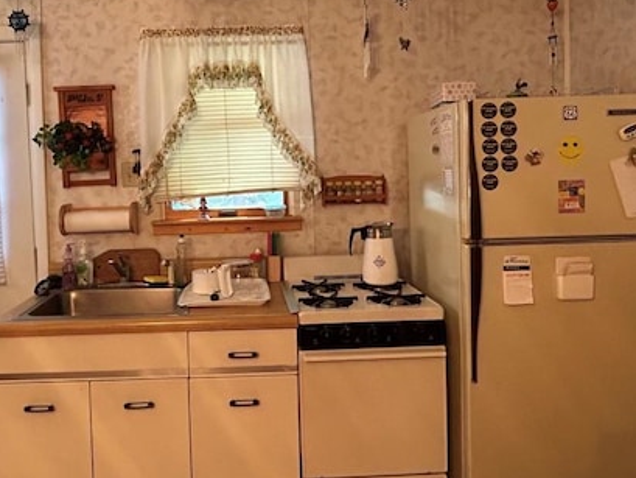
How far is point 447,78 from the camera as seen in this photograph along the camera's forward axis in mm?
2916

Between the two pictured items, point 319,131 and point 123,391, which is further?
point 319,131

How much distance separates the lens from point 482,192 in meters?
2.13

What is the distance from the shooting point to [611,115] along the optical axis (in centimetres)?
213

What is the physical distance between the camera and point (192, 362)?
2159mm

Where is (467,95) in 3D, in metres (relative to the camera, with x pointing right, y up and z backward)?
(0.55, 0.53, -2.28)

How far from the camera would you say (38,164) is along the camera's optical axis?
2.68 m

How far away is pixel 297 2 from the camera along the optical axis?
2.78m

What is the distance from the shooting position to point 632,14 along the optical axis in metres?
2.50

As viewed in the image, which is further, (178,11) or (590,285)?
(178,11)

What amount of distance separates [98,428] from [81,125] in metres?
1.33

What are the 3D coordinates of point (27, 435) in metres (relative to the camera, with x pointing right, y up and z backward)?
(-1.04, -0.70, -2.10)

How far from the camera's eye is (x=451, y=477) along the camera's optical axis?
7.85 feet

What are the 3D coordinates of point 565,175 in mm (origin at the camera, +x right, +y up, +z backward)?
(830, 222, -2142)

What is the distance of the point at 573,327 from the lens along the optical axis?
2.22 metres

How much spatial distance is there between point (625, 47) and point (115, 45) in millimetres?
2196

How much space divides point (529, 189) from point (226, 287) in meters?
1.19

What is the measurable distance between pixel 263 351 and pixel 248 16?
1.56m

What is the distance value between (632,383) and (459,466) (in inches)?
25.9

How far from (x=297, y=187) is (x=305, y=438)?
44.9 inches

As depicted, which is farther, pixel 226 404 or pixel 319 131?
pixel 319 131
